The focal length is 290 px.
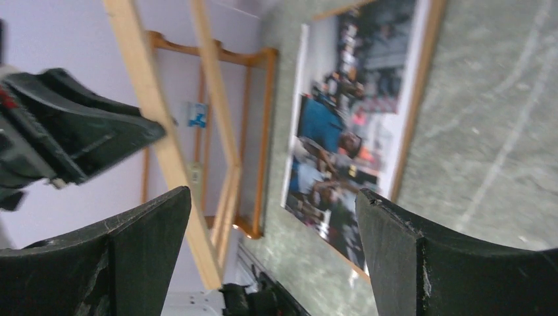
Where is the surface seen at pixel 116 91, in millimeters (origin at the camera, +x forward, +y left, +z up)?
(738, 436, 171)

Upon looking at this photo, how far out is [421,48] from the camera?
348 mm

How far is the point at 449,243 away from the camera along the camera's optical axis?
0.073m

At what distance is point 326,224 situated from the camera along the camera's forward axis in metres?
0.502

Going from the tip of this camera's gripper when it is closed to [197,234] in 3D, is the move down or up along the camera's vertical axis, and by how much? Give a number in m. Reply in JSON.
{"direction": "down", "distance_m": 0.064}

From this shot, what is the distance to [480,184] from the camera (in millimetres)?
285

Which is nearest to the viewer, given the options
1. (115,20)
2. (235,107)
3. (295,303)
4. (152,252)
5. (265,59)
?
(152,252)

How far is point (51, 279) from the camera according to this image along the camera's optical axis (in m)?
0.060

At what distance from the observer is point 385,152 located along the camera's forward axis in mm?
391

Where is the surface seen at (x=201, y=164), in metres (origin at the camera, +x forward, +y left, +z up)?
(0.768, 0.224, -0.022)

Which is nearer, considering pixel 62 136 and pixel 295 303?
pixel 62 136

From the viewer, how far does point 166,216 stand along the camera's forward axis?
11.8cm

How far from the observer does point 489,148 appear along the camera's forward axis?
0.279 m

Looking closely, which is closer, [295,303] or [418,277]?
[418,277]

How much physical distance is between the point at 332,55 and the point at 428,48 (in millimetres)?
199

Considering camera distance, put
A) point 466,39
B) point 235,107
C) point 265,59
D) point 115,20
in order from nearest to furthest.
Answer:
point 115,20
point 466,39
point 265,59
point 235,107

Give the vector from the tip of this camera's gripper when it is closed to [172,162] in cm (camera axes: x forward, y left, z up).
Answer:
(12.0, 10.0, 1.3)

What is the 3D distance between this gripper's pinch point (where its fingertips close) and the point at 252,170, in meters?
0.676

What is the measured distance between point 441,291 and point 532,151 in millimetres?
257

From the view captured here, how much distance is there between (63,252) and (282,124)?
0.635 meters

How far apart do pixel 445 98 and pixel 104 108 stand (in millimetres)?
357

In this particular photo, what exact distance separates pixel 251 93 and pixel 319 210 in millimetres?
477

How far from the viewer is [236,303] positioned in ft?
1.918

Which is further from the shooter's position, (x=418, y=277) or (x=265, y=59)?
(x=265, y=59)

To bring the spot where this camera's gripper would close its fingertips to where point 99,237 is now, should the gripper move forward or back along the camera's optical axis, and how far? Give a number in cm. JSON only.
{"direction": "back", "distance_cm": 7.0}

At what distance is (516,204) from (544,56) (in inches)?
5.17

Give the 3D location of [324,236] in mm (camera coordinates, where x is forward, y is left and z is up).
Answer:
(508, -71, -141)
